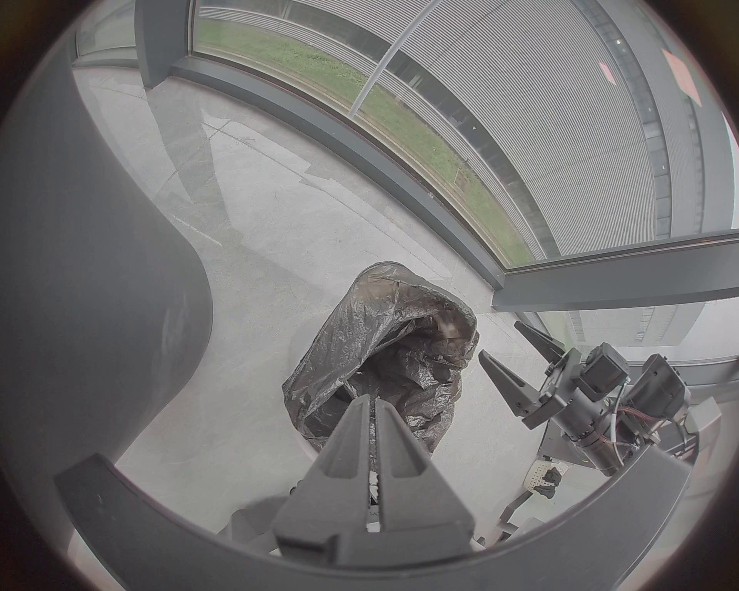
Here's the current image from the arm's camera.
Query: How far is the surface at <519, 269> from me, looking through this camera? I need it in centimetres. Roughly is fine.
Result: It's 68 centimetres away.
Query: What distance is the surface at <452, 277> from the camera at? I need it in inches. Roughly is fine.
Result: The surface at <452, 277> sits about 25 inches away.
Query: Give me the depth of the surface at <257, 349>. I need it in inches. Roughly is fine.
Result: The surface at <257, 349> sits about 14 inches away.
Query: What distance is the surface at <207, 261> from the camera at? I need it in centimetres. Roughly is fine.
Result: Its depth is about 31 centimetres.
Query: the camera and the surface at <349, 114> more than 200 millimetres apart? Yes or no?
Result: yes
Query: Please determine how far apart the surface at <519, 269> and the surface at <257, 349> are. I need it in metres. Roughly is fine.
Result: That's roughly 0.90 metres.
